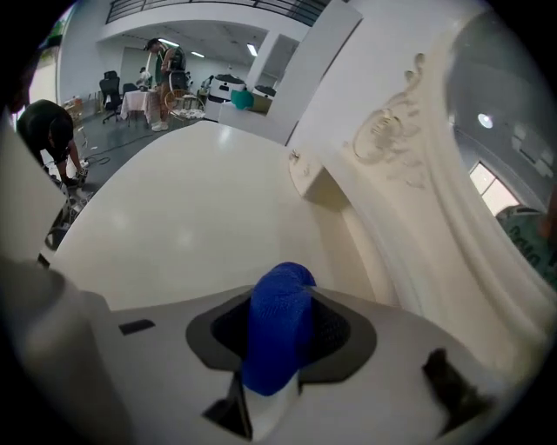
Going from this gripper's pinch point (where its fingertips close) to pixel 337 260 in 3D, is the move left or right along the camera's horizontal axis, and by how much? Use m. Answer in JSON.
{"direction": "right", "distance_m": 0.091}

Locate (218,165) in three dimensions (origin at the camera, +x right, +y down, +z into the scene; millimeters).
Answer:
(-110, -101, 208)

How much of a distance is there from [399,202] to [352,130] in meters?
0.250

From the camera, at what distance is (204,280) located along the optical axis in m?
0.101

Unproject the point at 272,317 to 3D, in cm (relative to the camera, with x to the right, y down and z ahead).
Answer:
(-0.5, 5.8, 7.0)

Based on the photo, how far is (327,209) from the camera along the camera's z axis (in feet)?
0.837

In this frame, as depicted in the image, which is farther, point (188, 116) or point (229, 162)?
point (188, 116)

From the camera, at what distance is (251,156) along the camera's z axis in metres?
0.277

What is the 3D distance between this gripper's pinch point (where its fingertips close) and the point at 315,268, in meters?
0.073

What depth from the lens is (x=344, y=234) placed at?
0.231m

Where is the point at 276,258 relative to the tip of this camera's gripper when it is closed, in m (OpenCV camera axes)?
(0.002, -0.012, 0.040)

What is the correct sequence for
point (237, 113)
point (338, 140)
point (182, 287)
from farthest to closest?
point (237, 113) → point (338, 140) → point (182, 287)

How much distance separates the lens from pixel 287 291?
0.266 feet

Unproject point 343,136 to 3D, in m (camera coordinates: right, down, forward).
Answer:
(0.181, -0.248, 0.319)

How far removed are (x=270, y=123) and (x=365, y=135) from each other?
3.093 ft

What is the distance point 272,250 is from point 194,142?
285 mm

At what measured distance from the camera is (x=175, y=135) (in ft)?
0.715

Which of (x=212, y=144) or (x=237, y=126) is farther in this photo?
(x=237, y=126)

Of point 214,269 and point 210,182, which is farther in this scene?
point 210,182

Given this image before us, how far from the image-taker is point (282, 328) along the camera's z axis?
0.067 m

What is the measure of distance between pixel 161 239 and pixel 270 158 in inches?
11.28

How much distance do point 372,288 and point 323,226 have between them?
0.128m

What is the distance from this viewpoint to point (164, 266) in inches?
3.58

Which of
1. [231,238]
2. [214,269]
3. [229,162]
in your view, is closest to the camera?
[214,269]

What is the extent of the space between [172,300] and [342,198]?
0.284 m

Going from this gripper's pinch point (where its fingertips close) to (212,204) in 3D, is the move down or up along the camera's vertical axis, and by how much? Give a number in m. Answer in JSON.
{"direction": "up", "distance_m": 0.076}

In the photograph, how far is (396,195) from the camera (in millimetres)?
168
